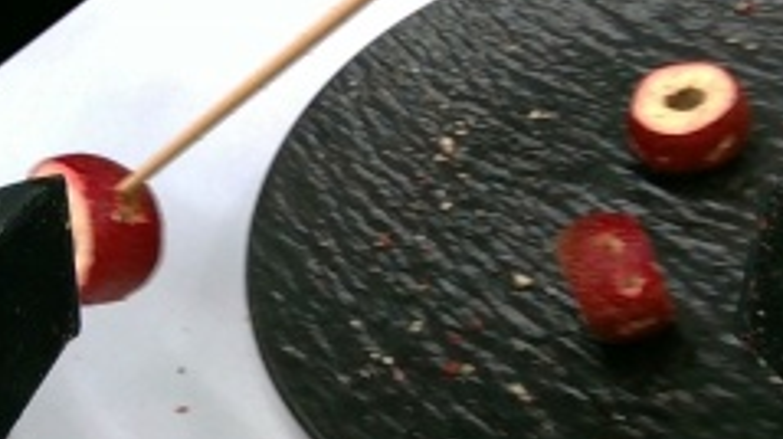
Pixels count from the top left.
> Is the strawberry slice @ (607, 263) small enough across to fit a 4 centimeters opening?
Yes.
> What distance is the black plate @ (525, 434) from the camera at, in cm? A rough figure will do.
Roughly 16 centimeters from the viewpoint.
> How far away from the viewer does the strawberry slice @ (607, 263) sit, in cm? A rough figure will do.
It's 16 centimeters away.
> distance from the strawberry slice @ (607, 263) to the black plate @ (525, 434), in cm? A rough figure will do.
approx 4 centimeters
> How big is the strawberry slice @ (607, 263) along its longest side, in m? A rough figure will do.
Estimated 0.03 meters.
